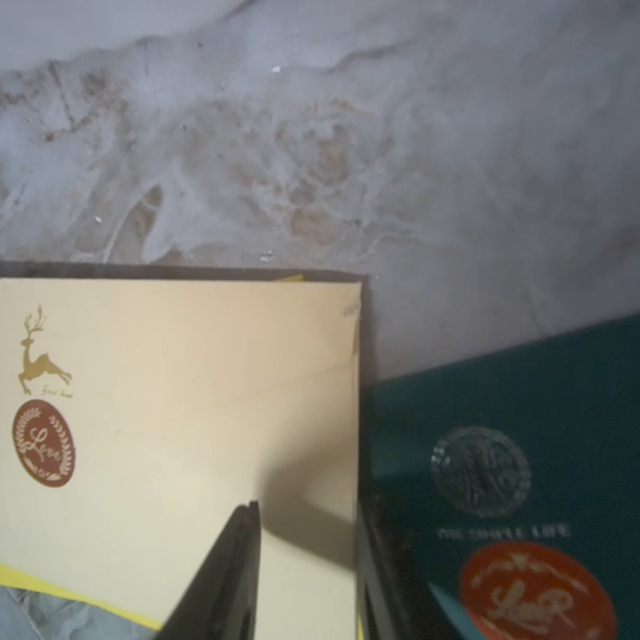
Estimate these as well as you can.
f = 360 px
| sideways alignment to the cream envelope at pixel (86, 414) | 0.07 meters to the left. |
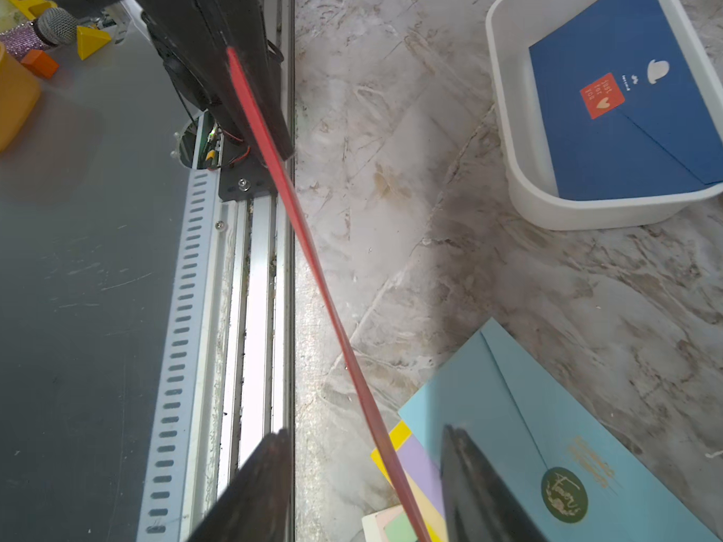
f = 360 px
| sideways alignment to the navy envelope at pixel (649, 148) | 0.22 meters to the right. |
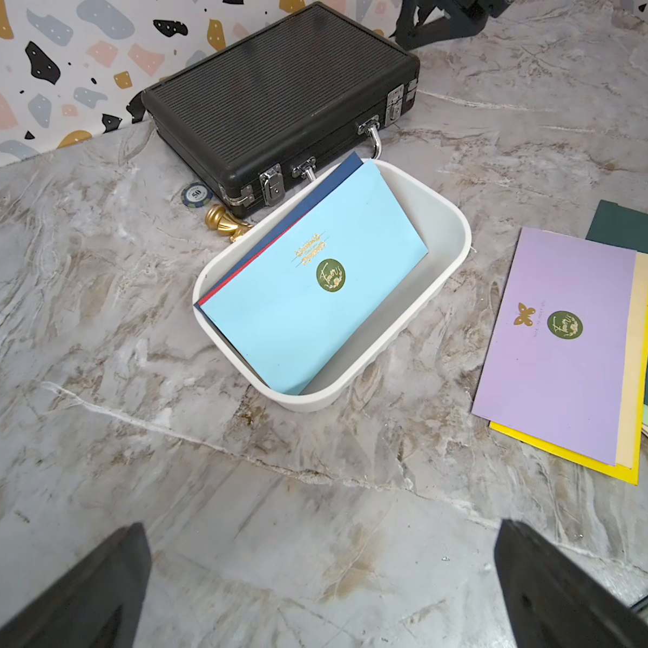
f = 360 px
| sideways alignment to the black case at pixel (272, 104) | 0.06 meters to the left. |
